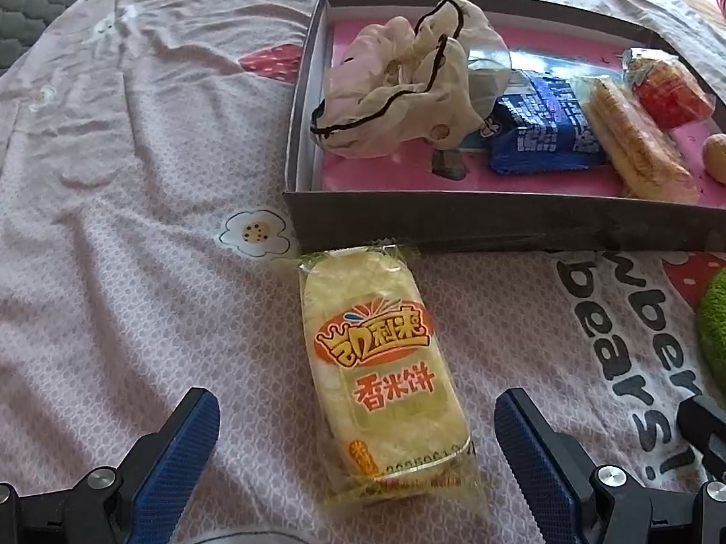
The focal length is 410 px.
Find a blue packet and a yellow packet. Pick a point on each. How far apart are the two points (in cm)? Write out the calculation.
Blue packet: pixel (544, 130), depth ≈ 17.2 cm
Yellow packet: pixel (398, 430), depth ≈ 10.6 cm
Offset in the image plane ≈ 13.8 cm
Depth offset = 17.2 − 10.6 = 6.6 cm
Straight-line distance = √(offset in the image plane² + depth offset²) = √(13.8² + 6.6²) = 15.3 cm
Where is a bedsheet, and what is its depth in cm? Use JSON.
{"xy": [86, 255], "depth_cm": 16.2}
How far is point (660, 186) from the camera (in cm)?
15.7
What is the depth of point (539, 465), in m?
0.082
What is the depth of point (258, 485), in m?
0.113
